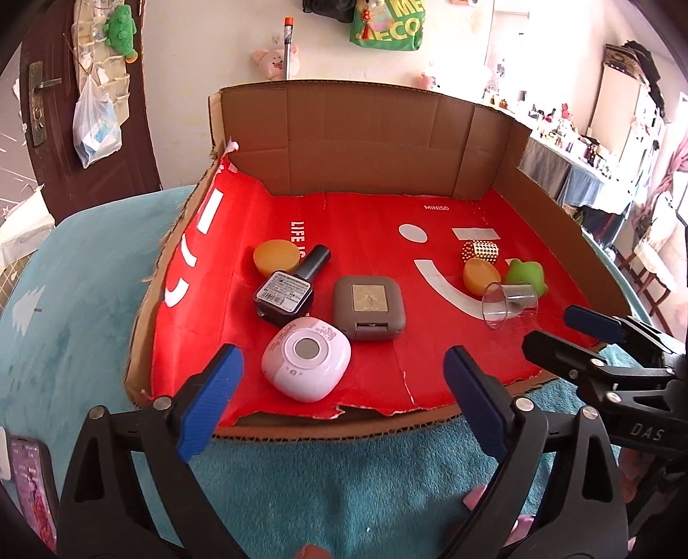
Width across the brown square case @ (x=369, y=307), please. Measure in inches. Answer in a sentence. The real-world width of the brown square case @ (x=369, y=307) is close to 1.9 in.
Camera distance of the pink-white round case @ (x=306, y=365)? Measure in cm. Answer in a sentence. The pink-white round case @ (x=306, y=365) has a depth from the camera of 13.7 cm.
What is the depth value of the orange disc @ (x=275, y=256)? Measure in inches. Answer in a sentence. From the lens, the orange disc @ (x=275, y=256) is about 8.0 in away.
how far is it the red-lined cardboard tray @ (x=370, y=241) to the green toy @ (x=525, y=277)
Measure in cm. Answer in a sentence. The real-world distance between the red-lined cardboard tray @ (x=370, y=241) and the green toy @ (x=525, y=277) is approximately 15.0 cm.
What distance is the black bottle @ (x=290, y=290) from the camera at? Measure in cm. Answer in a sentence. The z-distance from the camera to the black bottle @ (x=290, y=290) is 17.8 cm.
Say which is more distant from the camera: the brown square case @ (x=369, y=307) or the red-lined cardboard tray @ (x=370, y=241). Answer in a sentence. Of the brown square case @ (x=369, y=307) and the red-lined cardboard tray @ (x=370, y=241), the camera is farther from the red-lined cardboard tray.
